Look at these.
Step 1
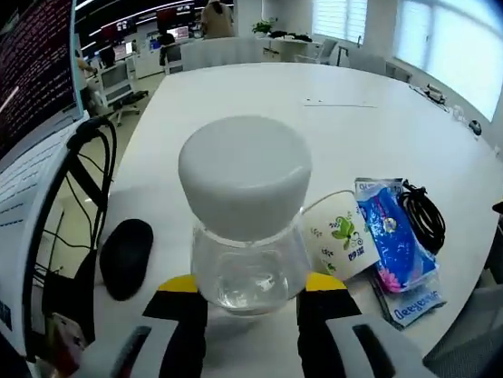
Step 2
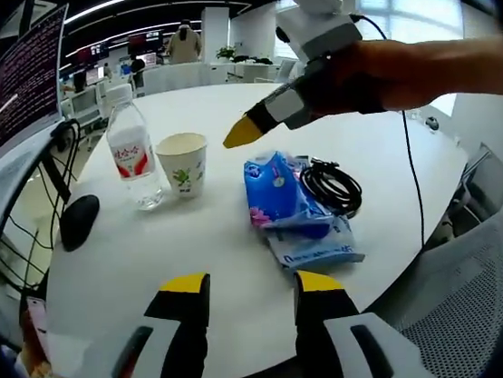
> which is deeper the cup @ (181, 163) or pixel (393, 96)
the cup @ (181, 163)
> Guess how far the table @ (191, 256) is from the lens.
20.4 centimetres
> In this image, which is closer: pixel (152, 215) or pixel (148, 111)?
pixel (152, 215)
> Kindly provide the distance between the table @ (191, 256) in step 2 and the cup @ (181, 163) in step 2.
11.4 centimetres
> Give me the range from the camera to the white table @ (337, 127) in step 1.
38.3 centimetres
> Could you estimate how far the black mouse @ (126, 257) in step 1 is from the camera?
17.2 centimetres
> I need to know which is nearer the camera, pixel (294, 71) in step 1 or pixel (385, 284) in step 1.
pixel (385, 284) in step 1
